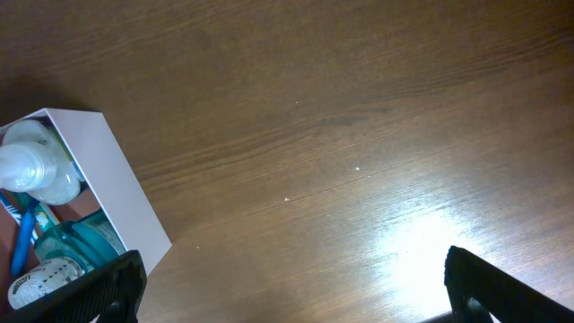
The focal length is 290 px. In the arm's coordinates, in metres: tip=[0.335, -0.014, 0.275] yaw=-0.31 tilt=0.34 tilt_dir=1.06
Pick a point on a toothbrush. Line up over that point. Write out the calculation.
Toothbrush: pixel (14, 214)
Going straight down, the gripper lands at: (270, 165)
Gap right in the image ~ -0.310 m
Gap up in the image ~ -0.056 m
Image right, in the arm's axes = (cos(yaw), sin(yaw)) = (cos(-0.31), sin(-0.31)) = (0.952, -0.305)
Image up, in the arm's axes = (-sin(yaw), cos(yaw)) = (0.305, 0.952)
Move = gap right * image right + gap up * image up = -0.310 * (0.952, -0.305) + (-0.056) * (0.305, 0.952) = (-0.312, 0.041) m
New position = tip + move = (0.335, -0.014) + (-0.312, 0.041) = (0.023, 0.027) m
Distance to move = sqrt((-0.312)**2 + 0.041**2) = 0.315 m
Lined up to begin with (within 0.02 m)? 0.315 >= 0.02, so no
